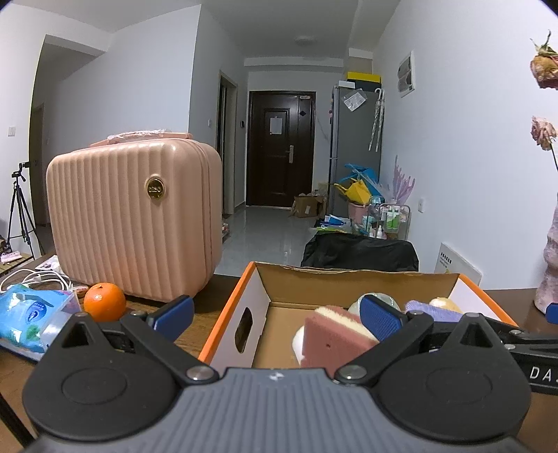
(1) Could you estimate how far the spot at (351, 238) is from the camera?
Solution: It's about 3.7 feet away.
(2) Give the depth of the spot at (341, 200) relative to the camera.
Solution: Depth: 9.2 feet.
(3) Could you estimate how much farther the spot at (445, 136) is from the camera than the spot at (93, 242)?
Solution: Just about 2.8 feet.
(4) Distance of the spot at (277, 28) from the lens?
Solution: I'd estimate 8.7 feet.
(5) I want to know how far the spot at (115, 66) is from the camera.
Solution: About 7.2 feet.
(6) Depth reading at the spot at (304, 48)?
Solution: Roughly 10.8 feet.
